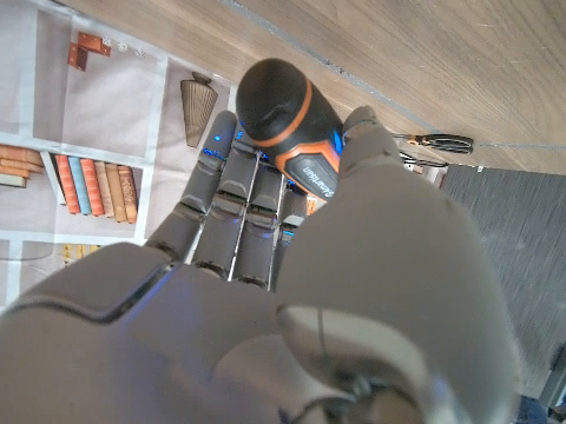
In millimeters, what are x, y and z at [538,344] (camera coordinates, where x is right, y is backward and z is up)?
(1392, -1522, -676)

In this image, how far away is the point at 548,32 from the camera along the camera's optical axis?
23.2 cm

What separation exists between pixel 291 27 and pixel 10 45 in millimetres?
438

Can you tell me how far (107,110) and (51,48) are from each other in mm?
107

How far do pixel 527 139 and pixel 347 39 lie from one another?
1.223ft

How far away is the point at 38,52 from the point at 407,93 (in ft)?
1.904

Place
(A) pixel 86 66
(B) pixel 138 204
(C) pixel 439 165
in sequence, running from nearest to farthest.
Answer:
(A) pixel 86 66 → (B) pixel 138 204 → (C) pixel 439 165

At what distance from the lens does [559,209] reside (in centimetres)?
157.3

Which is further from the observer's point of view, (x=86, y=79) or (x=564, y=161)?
(x=564, y=161)

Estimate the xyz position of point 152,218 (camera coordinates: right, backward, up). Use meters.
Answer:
(-0.279, -0.540, -0.013)

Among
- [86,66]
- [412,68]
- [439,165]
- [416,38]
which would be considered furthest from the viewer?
[439,165]

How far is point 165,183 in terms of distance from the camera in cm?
53.8

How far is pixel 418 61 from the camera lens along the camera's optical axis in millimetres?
319

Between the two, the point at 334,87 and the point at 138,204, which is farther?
the point at 138,204

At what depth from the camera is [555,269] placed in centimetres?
153.8

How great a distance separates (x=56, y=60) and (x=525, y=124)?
0.732m

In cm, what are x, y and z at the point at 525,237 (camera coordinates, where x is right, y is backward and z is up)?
(140.3, -163.1, -14.0)

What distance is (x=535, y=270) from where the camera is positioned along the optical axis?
158.0cm

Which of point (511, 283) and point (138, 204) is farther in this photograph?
point (511, 283)

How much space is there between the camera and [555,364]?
1.475m

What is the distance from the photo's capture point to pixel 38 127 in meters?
0.420

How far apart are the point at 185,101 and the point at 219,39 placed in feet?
0.576

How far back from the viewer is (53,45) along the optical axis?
16.06 inches
